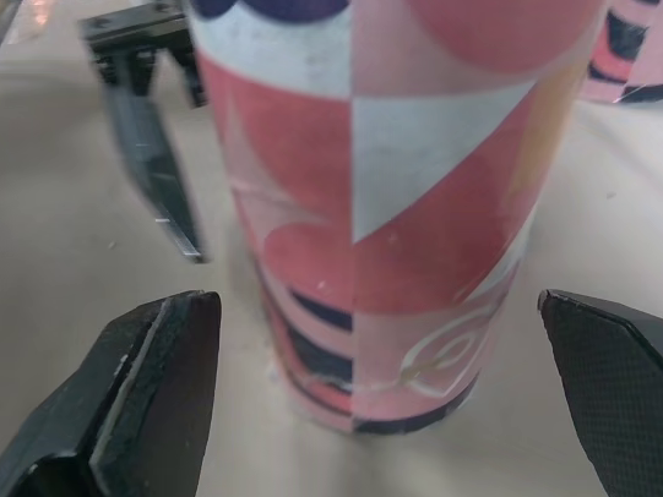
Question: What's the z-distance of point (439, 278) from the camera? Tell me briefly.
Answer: The camera sees point (439, 278) at a depth of 8.5 cm.

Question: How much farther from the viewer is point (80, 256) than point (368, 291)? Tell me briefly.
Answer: Point (80, 256) sits deeper in the scene than point (368, 291), by 8.9 cm.

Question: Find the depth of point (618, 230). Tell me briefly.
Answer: Seen from the camera, point (618, 230) lies at a depth of 18.2 cm.

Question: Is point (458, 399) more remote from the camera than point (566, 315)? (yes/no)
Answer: yes

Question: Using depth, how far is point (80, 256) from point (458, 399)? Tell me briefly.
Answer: Point (80, 256) and point (458, 399) are 14.1 cm apart.

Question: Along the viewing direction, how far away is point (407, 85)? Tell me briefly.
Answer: Point (407, 85) has a depth from the camera of 6.1 cm.

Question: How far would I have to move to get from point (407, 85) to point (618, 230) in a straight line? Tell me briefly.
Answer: Point (407, 85) and point (618, 230) sit about 15.8 cm from each other.

